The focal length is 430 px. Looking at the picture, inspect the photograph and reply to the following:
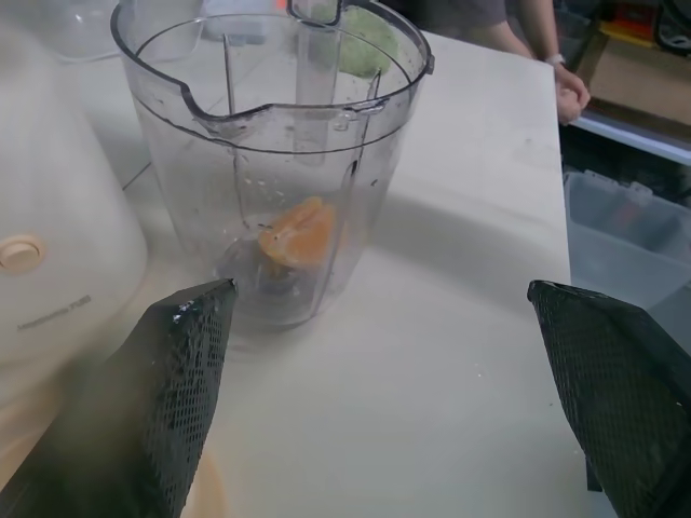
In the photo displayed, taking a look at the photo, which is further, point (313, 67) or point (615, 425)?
point (313, 67)

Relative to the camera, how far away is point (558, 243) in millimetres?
379

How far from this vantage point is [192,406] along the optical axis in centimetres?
7.1

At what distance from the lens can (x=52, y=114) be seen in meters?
0.192

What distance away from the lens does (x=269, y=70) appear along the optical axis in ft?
0.778

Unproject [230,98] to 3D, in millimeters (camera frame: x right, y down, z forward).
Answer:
(-66, -93, 241)

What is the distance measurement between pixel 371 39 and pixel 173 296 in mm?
176

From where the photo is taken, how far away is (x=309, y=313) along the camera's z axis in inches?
11.06

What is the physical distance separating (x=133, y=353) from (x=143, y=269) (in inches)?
9.33

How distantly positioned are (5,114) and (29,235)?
0.055m

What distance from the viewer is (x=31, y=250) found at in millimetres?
204

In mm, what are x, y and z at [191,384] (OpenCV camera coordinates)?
(-26, 20, 70)

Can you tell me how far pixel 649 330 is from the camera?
0.226 feet

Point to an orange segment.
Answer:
[301, 232]

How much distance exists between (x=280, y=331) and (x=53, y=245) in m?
0.137

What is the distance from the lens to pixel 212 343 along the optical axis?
8.1 cm

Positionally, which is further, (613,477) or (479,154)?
(479,154)

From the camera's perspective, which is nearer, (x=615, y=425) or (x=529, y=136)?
(x=615, y=425)
